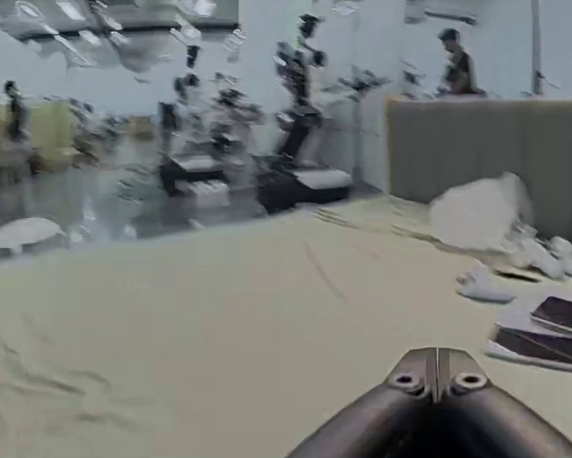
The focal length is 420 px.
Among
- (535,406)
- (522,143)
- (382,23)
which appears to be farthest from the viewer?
(382,23)

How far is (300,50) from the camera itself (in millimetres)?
2998

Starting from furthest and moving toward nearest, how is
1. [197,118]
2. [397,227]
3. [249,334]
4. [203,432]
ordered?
1. [197,118]
2. [397,227]
3. [249,334]
4. [203,432]

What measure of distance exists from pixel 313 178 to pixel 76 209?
3.09 metres

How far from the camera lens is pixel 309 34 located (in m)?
3.00

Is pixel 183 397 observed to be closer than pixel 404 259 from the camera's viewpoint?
Yes

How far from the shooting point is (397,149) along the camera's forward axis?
1407 millimetres

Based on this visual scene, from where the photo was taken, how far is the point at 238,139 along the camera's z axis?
15.394ft

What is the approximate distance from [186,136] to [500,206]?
13.013ft

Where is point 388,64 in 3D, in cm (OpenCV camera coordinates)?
(76.4, -129.7, 307.5)

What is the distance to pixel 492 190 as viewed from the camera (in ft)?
3.14

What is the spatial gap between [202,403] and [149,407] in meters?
0.07

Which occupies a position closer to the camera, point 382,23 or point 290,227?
point 290,227

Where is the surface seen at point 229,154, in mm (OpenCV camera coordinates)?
(-651, -812, 4755)

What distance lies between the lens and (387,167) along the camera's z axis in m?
1.48

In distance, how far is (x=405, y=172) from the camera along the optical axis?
4.527ft

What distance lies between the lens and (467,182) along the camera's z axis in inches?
43.32

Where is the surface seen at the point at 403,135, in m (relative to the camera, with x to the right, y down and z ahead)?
(0.390, -0.316, 1.363)

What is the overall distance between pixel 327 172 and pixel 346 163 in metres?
1.07

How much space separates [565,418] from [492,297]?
1.053 ft

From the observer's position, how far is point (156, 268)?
106.3 centimetres

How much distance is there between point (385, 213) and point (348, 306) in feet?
2.08

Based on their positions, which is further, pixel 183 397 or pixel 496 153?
pixel 496 153
